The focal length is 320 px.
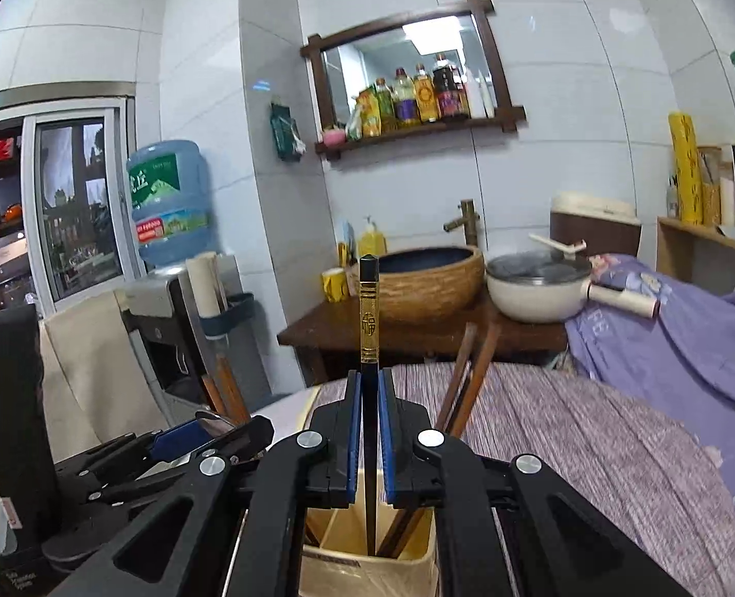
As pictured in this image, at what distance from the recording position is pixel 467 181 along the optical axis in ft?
3.31

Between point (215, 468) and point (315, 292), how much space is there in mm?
1070

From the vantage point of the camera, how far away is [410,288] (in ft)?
2.47

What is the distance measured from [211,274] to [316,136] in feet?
2.37

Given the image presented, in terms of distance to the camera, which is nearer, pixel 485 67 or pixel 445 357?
pixel 445 357

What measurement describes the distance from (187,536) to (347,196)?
1234 millimetres

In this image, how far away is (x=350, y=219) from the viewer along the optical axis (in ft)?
4.01

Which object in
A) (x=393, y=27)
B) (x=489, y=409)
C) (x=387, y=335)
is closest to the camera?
(x=489, y=409)

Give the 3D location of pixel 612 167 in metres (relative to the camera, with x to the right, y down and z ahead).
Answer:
(0.844, -0.453, 0.776)

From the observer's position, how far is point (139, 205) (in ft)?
2.43

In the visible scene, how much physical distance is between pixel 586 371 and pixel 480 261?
1.319ft

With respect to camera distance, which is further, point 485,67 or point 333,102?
point 333,102

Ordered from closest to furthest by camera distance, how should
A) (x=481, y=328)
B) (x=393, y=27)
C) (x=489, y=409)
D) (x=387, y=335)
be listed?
(x=489, y=409)
(x=481, y=328)
(x=387, y=335)
(x=393, y=27)

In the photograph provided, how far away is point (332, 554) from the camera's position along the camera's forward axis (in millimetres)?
132

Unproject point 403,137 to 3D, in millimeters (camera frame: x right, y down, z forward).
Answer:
(124, -559, 991)

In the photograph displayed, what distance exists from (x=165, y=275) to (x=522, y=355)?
38.48 inches

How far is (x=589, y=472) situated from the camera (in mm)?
267

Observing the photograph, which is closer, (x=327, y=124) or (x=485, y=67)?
(x=485, y=67)

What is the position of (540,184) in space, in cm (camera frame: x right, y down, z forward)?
(58.9, -38.9, 91.0)

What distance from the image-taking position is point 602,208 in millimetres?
682

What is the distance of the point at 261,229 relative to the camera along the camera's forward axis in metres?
0.90

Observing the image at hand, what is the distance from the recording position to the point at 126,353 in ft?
2.83

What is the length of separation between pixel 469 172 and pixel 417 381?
77.8cm
